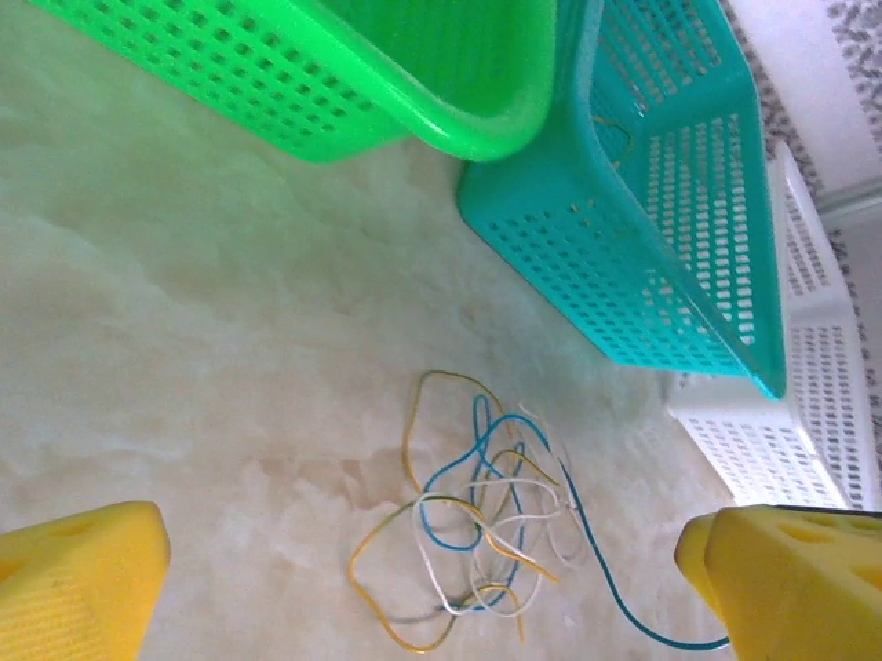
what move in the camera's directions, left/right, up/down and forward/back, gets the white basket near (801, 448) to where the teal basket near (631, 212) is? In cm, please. left by 17.9 cm, up by 13.4 cm, back by 15.1 cm
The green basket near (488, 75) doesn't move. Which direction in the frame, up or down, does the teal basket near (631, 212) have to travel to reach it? up
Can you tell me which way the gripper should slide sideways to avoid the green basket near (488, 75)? left
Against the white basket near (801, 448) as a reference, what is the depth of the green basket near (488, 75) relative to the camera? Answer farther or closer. closer
